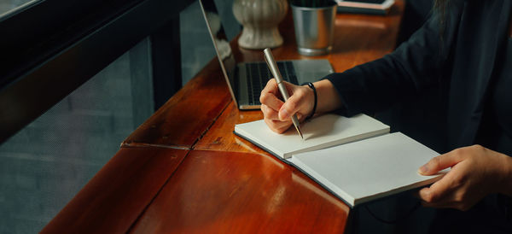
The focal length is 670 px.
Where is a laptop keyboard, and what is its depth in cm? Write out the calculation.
Location: (264, 77)
Edges: (247, 85), (293, 66)
Span in pixels = √((293 - 247)² + (85 - 66)²) = 50 px
Actual span ≈ 8.1 cm
Depth = focal length · actual span / span in pixels = 670 · 8.1 / 50 = 108.5 cm
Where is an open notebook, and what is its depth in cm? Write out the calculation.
Location: (347, 155)
Edges: (235, 131), (441, 174)
Span in pixels = √((441 - 235)² + (174 - 131)²) = 210 px
Actual span ≈ 26.3 cm
Depth = focal length · actual span / span in pixels = 670 · 26.3 / 210 = 83.9 cm
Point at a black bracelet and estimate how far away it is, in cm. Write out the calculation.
Location: (316, 99)
Edges: (310, 118), (312, 83)
Span in pixels = √((312 - 310)² + (118 - 83)²) = 35 px
Actual span ≈ 4.9 cm
Depth = focal length · actual span / span in pixels = 670 · 4.9 / 35 = 93.8 cm
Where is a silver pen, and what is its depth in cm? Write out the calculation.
Location: (280, 84)
Edges: (265, 49), (303, 139)
Span in pixels = √((303 - 265)² + (139 - 49)²) = 98 px
Actual span ≈ 12.8 cm
Depth = focal length · actual span / span in pixels = 670 · 12.8 / 98 = 87.5 cm
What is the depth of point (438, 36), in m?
1.036
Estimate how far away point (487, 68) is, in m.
0.951
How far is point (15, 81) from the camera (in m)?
0.745
